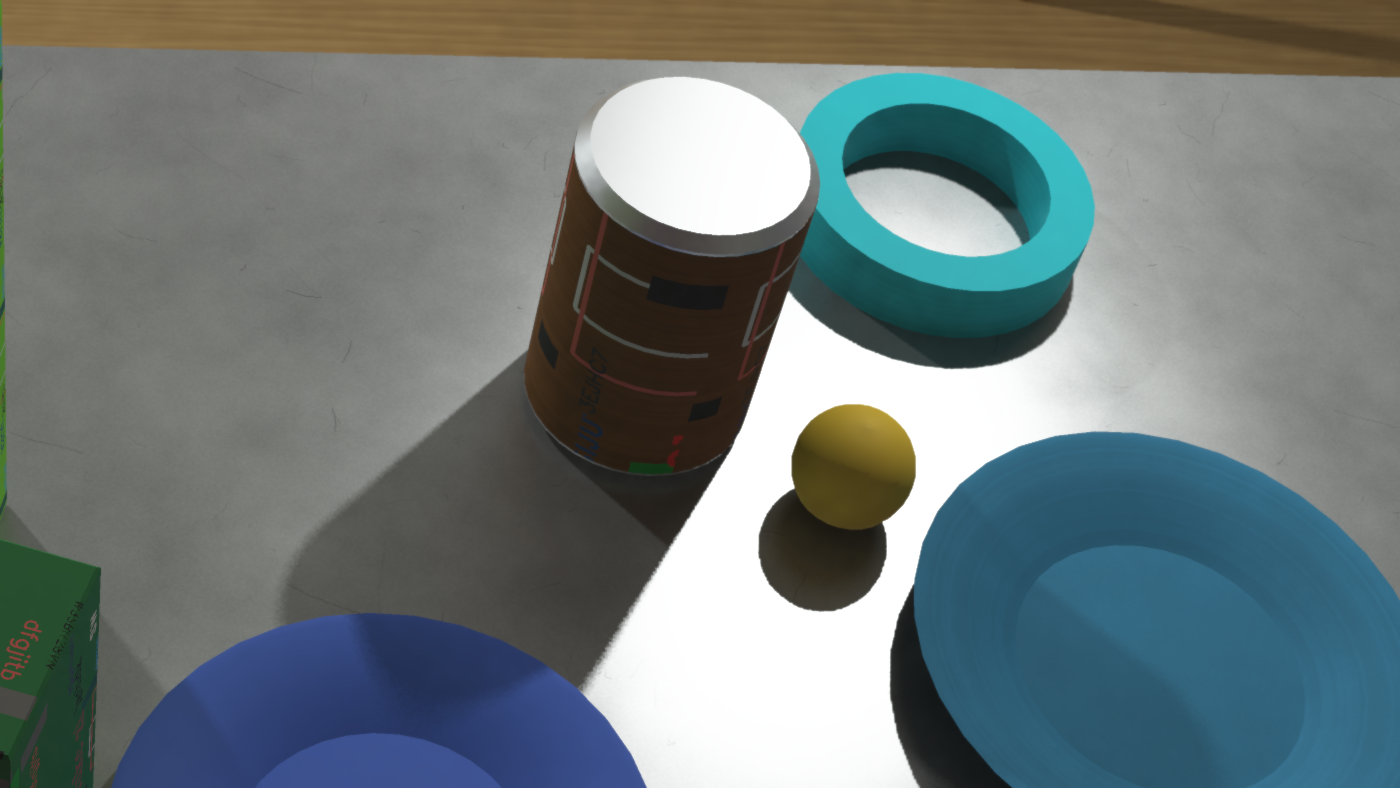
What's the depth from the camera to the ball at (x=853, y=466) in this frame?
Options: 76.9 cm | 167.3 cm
76.9 cm
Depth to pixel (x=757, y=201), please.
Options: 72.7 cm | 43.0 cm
72.7 cm
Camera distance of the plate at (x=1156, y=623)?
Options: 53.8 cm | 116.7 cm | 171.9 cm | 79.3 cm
79.3 cm
